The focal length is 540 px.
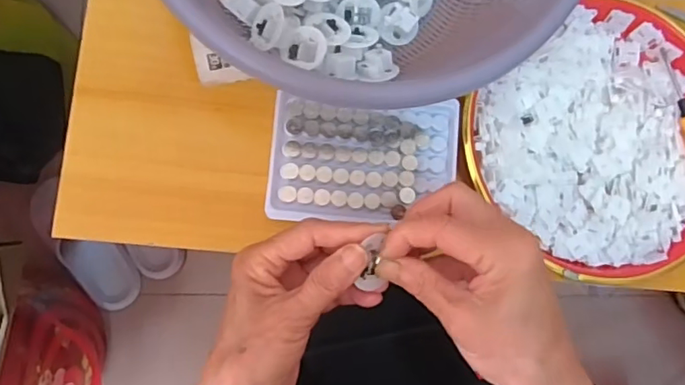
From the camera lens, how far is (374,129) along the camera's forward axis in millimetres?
372

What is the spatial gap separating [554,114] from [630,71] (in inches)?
3.36

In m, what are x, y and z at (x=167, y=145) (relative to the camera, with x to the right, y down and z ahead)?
(-0.126, -0.034, 0.384)

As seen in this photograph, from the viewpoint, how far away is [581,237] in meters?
0.409

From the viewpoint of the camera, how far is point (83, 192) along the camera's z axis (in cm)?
36.6

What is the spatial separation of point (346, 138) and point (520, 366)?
0.184 metres

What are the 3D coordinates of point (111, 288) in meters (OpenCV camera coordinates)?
(-0.353, 0.147, 0.818)

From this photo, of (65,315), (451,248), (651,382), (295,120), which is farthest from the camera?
(651,382)

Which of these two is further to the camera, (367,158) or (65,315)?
(65,315)

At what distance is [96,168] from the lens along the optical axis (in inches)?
14.55

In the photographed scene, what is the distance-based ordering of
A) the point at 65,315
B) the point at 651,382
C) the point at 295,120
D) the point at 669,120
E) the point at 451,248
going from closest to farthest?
the point at 451,248 < the point at 295,120 < the point at 669,120 < the point at 65,315 < the point at 651,382

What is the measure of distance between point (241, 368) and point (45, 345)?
18.57 inches

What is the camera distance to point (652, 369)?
0.941 metres

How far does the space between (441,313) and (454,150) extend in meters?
0.143

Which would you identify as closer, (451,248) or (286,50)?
(451,248)

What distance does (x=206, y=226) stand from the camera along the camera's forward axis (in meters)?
0.380

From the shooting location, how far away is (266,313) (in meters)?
0.275

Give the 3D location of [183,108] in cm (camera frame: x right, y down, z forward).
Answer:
(-11.6, -6.1, 39.0)

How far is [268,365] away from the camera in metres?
0.265

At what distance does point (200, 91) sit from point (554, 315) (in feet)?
0.923

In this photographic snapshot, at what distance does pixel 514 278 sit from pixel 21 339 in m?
0.538

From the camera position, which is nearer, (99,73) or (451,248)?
(451,248)

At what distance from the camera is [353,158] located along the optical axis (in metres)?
0.367
